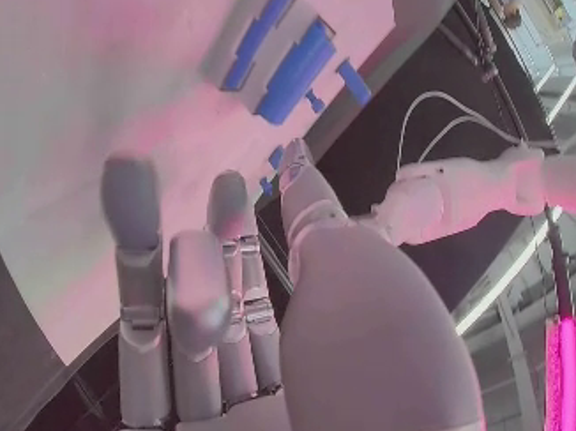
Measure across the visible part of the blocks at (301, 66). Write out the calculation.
True span ~ 6.3 cm
Opposite edges: (265, 119), (329, 28)
Span in pixels = sqrt((329 - 265)**2 + (119 - 28)**2) = 111 px
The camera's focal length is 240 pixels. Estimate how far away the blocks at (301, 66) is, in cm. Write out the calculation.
Depth = focal length * true span / span in pixels = 240 * 6.3 / 111 = 13.6 cm
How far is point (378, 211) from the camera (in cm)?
36.1
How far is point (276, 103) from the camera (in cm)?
14.3
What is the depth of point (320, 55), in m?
0.127
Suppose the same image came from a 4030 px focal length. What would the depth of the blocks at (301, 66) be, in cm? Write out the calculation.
Depth = focal length * true span / span in pixels = 4030 * 6.3 / 111 = 228.7 cm
